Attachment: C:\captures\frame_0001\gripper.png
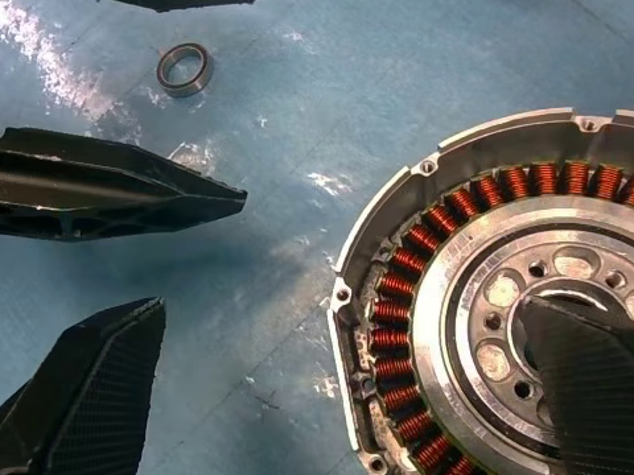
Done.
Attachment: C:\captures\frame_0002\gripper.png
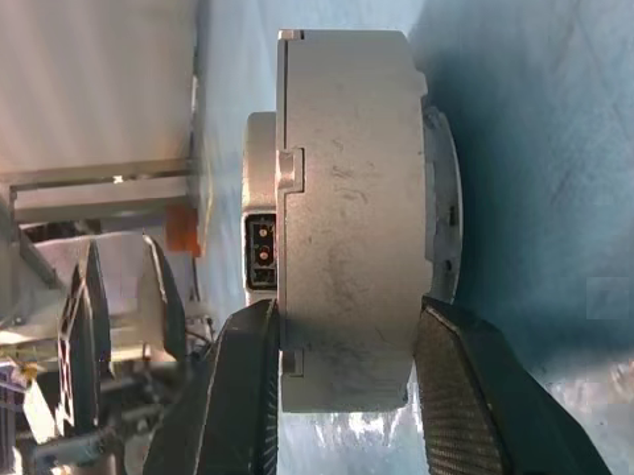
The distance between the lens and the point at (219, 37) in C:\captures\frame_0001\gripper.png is 21 cm.
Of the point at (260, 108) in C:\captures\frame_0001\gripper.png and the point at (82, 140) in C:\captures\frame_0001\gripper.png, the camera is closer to the point at (82, 140) in C:\captures\frame_0001\gripper.png.
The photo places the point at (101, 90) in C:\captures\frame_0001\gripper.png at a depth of 22 cm.
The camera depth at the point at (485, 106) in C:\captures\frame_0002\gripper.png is 12 cm.
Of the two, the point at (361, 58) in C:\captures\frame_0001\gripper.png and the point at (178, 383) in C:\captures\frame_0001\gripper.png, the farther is the point at (361, 58) in C:\captures\frame_0001\gripper.png.
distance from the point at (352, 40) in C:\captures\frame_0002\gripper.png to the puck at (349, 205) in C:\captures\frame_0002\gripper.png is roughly 4 cm
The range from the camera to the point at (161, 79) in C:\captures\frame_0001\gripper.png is 21 cm.
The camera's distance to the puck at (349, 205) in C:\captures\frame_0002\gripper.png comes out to 9 cm.
